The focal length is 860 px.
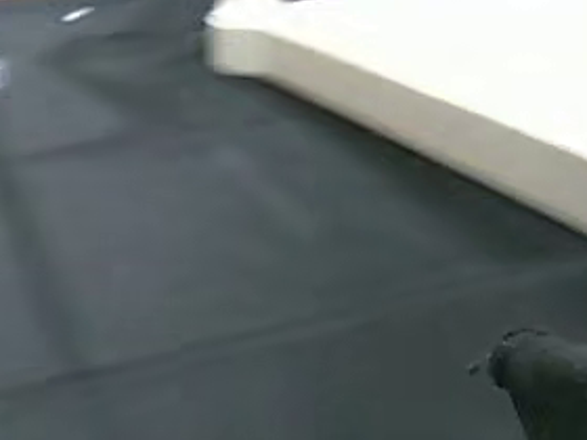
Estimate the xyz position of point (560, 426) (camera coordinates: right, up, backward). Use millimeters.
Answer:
(28, -22, -94)

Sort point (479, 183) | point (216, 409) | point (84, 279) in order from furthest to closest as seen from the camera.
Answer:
point (479, 183)
point (84, 279)
point (216, 409)

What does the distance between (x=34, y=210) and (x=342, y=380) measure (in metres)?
0.17

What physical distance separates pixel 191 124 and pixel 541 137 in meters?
0.18

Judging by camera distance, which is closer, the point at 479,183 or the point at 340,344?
the point at 340,344

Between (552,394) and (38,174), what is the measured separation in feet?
1.14

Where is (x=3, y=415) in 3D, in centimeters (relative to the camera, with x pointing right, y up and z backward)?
(-9.0, -6.1, -25.7)

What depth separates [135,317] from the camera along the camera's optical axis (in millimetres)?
307

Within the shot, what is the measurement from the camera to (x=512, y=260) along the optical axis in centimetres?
35.3

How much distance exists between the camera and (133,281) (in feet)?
1.07

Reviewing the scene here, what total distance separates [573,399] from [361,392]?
18.9cm

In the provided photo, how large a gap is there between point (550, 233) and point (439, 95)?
0.306ft

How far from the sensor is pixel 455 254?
1.169ft

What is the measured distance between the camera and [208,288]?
1.071ft

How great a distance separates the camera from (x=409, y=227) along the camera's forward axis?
0.38 metres

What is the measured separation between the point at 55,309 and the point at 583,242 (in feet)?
0.71

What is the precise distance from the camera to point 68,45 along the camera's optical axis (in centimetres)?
58.8

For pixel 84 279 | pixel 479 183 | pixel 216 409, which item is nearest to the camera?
pixel 216 409

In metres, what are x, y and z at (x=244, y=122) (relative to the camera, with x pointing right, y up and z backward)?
(-0.028, 0.053, -0.472)

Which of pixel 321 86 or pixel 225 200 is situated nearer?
pixel 225 200

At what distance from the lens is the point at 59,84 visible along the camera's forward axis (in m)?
0.51

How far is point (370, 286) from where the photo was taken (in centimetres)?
33.3

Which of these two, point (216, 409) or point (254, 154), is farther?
point (254, 154)
